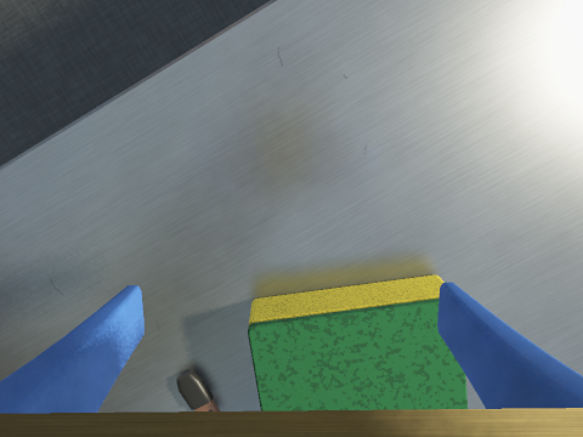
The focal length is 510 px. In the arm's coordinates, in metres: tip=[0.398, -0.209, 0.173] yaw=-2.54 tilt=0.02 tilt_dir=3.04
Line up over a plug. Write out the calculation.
Plug: at (196, 392)
Spot straight below the gripper: (286, 207)
Gap right in the picture ≈ -0.056 m
Gap up in the picture ≈ -0.113 m
Picture right, in the arm's axes = (cos(yaw), sin(yaw)) = (cos(-2.54), sin(-2.54)) = (-0.824, -0.566)
Picture up, in the arm's axes = (-sin(yaw), cos(yaw)) = (0.566, -0.824)
Move = gap right × picture right + gap up × picture up = -0.056 × (-0.824, -0.566) + (-0.113) × (0.566, -0.824) = (-0.018, 0.125) m
New position = tip + move = (0.398, -0.209) + (-0.018, 0.125) = (0.380, -0.084) m
Length of the move = √((-0.018)² + 0.125²) = 0.126 m
Lined up already (within 0.02 m)? 0.126 ≥ 0.02, so no
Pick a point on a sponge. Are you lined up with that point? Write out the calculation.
Sponge: at (355, 350)
Spot straight below the gripper: (286, 207)
Gap right in the picture ≈ 0.036 m
Gap up in the picture ≈ -0.070 m
Picture right, in the arm's axes = (cos(yaw), sin(yaw)) = (cos(-2.54), sin(-2.54)) = (-0.824, -0.566)
Picture up, in the arm's axes = (-sin(yaw), cos(yaw)) = (0.566, -0.824)
Move = gap right × picture right + gap up × picture up = 0.036 × (-0.824, -0.566) + (-0.070) × (0.566, -0.824) = (-0.069, 0.037) m
New position = tip + move = (0.398, -0.209) + (-0.069, 0.037) = (0.329, -0.172) m
Length of the move = √((-0.069)² + 0.037²) = 0.078 m
Lined up (within 0.02 m)? 0.078 ≥ 0.02, so no
